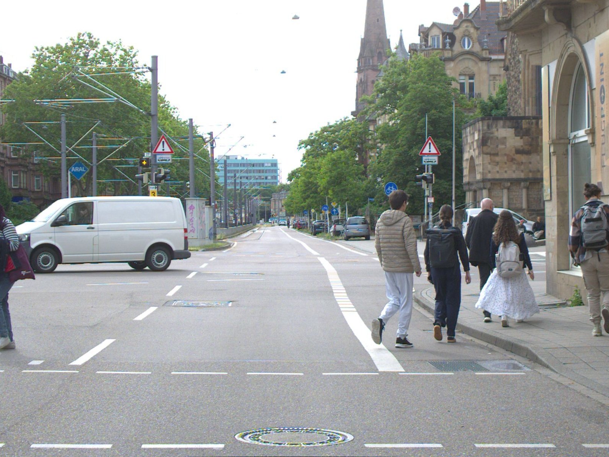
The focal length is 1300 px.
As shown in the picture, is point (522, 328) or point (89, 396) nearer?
point (89, 396)

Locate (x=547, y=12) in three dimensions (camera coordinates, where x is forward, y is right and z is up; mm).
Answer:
(20635, 3828, 3383)

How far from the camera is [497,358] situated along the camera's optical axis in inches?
547

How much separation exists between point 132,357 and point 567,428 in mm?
5891

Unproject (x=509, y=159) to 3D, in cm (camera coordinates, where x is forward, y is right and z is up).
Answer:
(7206, 1132, 375)

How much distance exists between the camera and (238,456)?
26.2 feet

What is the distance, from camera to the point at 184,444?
8.37 meters

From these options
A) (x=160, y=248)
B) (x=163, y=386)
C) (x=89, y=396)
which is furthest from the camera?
(x=160, y=248)

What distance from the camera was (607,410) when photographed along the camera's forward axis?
998 cm

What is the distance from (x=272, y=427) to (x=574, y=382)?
3.77m

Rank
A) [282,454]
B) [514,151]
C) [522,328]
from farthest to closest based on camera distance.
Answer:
[514,151], [522,328], [282,454]

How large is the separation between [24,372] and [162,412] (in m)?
2.88

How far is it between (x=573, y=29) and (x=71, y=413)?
13123 millimetres

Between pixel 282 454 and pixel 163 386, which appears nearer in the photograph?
pixel 282 454

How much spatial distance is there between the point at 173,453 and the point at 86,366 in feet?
15.9

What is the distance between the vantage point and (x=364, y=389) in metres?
11.3

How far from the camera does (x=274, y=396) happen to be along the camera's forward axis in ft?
35.3

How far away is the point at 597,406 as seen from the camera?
10.2 meters

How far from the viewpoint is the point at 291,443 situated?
8456 mm

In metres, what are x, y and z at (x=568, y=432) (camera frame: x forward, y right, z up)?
(8.99, 1.82, -1.39)

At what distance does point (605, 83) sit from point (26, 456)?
501 inches

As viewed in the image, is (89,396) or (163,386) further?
(163,386)

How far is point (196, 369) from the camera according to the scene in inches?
495
